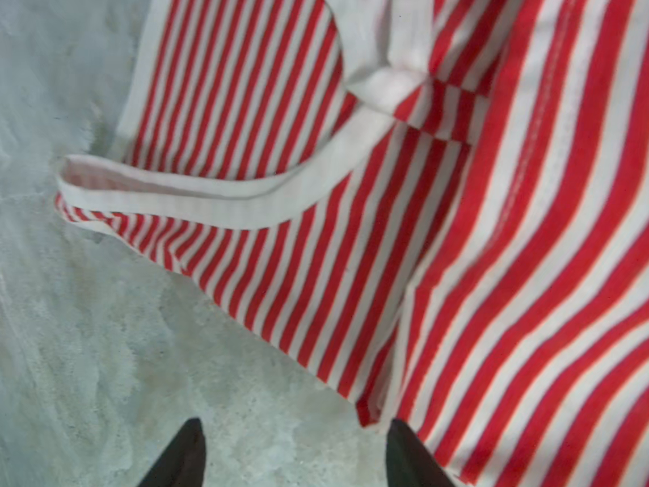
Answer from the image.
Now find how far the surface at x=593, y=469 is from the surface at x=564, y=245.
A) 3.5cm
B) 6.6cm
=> B
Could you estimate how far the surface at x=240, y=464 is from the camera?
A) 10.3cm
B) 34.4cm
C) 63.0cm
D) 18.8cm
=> D
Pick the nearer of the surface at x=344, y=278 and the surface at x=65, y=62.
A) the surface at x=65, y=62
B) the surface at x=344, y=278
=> B
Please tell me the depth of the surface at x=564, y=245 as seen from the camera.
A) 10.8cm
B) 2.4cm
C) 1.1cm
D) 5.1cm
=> A
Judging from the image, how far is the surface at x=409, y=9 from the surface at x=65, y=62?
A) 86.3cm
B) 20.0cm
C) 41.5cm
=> B
